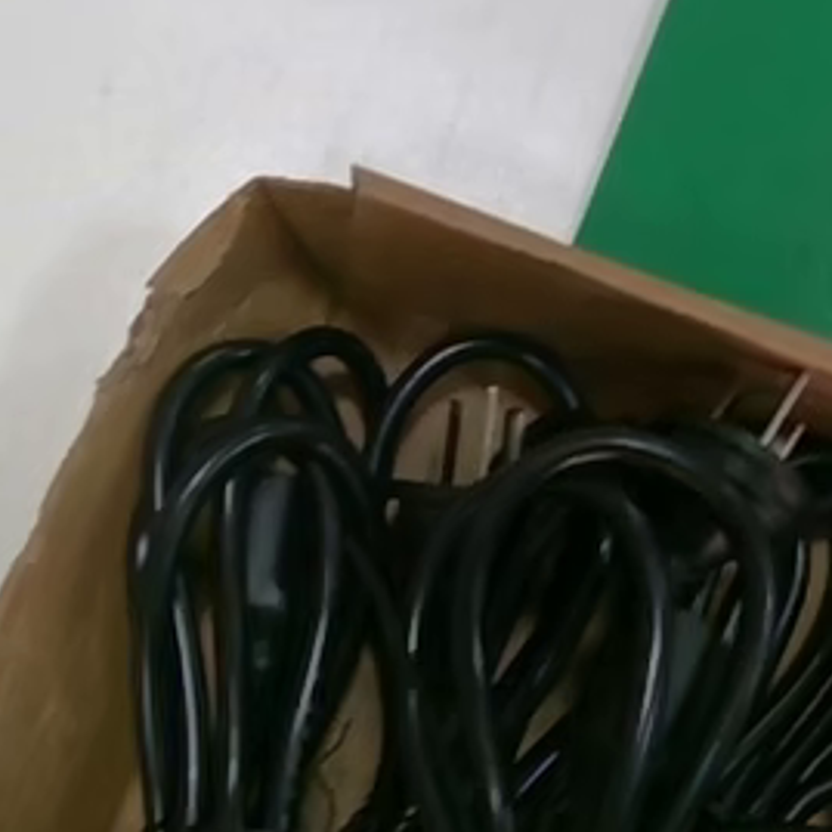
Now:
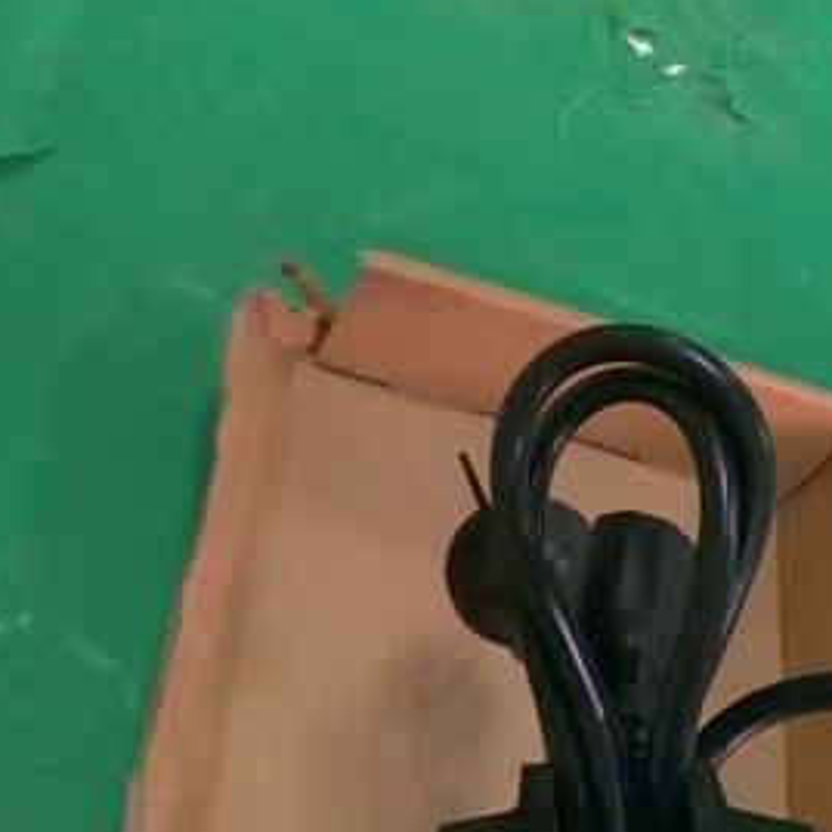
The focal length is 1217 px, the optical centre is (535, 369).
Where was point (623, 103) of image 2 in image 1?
out of view
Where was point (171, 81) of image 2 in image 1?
out of view
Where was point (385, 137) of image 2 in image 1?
out of view
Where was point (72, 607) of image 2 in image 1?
out of view
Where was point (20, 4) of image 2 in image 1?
out of view
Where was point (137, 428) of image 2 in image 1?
out of view
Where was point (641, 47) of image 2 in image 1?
out of view
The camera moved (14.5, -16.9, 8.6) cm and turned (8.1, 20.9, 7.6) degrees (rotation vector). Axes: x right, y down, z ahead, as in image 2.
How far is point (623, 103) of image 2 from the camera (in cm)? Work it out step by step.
Same point in image 1: out of view, so can't triangulate
Depth by eye ≈ 49.0 cm
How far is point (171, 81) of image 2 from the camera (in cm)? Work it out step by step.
Same point in image 1: out of view, so can't triangulate
Depth by eye ≈ 40.5 cm
